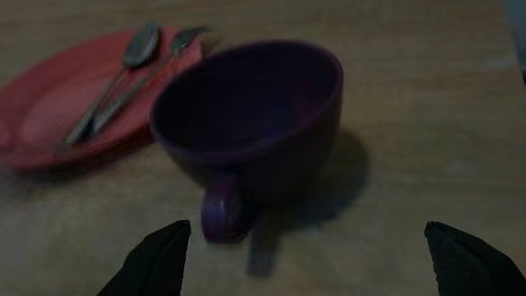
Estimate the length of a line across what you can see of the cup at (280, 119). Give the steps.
Actual size ≈ 8.1 cm
Opposite edges: (184, 169), (341, 89)
Apparent size = √((341 - 184)² + (169 - 89)²) = 176 px
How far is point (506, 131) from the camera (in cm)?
21.2
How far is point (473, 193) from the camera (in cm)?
18.7
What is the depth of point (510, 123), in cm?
21.6
